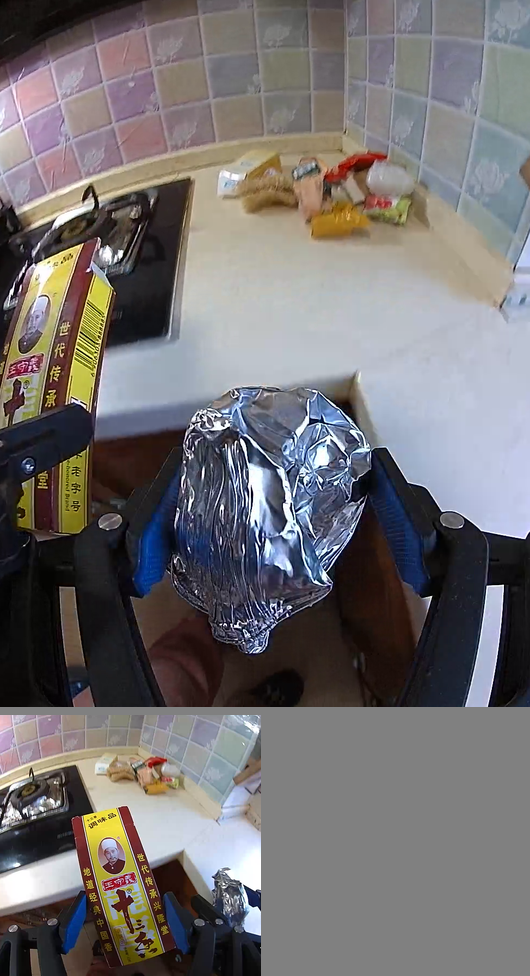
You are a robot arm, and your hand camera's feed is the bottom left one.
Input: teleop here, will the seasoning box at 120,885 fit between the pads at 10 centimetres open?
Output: Yes.
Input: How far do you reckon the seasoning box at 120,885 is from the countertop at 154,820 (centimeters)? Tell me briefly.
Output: Between the seasoning box at 120,885 and the countertop at 154,820, the distance is 28.6 centimetres.
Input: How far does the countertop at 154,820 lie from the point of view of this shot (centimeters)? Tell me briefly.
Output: In camera coordinates, the countertop at 154,820 has a depth of 36.3 centimetres.
